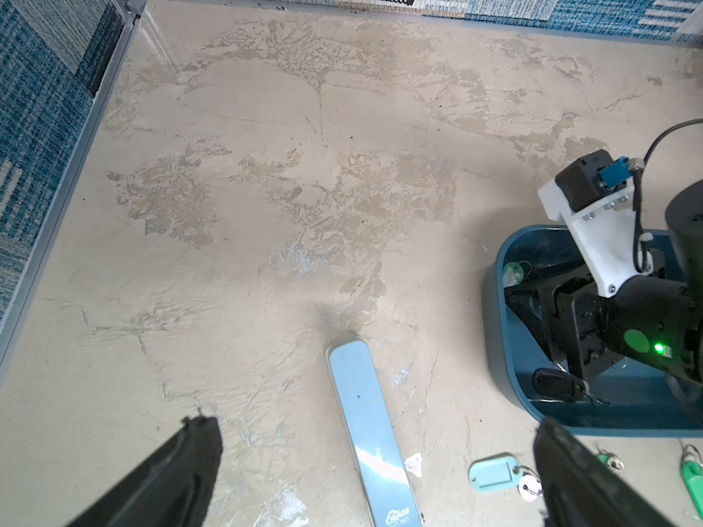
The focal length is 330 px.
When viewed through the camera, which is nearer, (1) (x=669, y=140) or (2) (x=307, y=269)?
(2) (x=307, y=269)

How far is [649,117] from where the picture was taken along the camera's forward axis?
0.408 meters

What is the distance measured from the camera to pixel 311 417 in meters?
0.307

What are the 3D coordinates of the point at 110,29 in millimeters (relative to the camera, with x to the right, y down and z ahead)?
(-345, -317, 487)

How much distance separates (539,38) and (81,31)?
0.627 m

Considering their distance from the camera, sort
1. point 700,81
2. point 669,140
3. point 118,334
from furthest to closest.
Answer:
point 700,81 > point 669,140 > point 118,334

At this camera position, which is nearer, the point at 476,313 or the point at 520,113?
the point at 476,313

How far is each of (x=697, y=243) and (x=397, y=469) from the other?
0.729 feet

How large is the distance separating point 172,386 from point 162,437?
0.126ft

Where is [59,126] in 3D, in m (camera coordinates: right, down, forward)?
(-0.354, -0.157, 0.421)

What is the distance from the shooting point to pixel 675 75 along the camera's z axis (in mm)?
430

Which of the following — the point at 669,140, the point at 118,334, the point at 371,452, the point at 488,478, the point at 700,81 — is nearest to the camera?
the point at 371,452

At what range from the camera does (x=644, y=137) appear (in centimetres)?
39.7

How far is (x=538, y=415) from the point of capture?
0.242 metres

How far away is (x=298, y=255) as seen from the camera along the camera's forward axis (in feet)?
1.159

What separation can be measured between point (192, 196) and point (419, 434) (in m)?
0.329

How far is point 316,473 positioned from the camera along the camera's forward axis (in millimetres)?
294

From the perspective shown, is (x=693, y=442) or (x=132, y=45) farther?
(x=132, y=45)

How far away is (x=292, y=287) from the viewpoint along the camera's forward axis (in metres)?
0.343

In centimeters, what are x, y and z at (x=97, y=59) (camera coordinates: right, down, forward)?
(-34.8, -26.5, 46.8)

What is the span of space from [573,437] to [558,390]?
275mm

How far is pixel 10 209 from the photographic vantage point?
37.5 centimetres

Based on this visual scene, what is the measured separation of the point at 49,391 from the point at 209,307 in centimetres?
14.5
